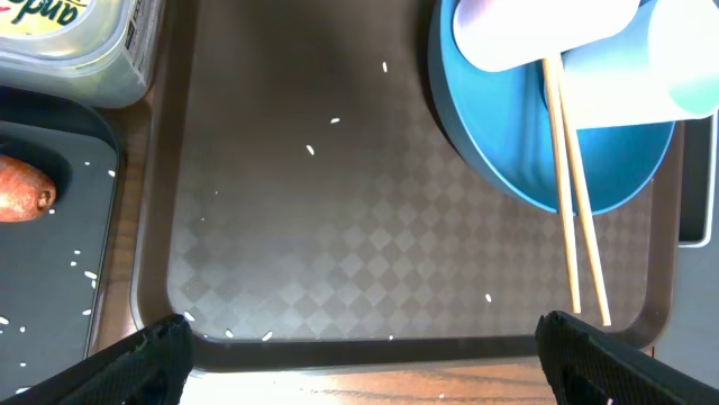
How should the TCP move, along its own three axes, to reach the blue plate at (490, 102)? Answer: 9.3 cm to the right, 2.1 cm up, 19.8 cm forward.
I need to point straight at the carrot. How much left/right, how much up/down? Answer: 14.2 cm to the left, 1.2 cm up.
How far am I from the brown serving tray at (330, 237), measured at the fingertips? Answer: 13.0 cm.
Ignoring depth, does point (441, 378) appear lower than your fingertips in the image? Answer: Yes.
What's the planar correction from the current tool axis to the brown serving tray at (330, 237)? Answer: 1.9 cm to the left, 4.5 cm down.
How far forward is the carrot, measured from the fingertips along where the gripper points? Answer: 7.0 cm.
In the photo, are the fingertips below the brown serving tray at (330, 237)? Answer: Yes.
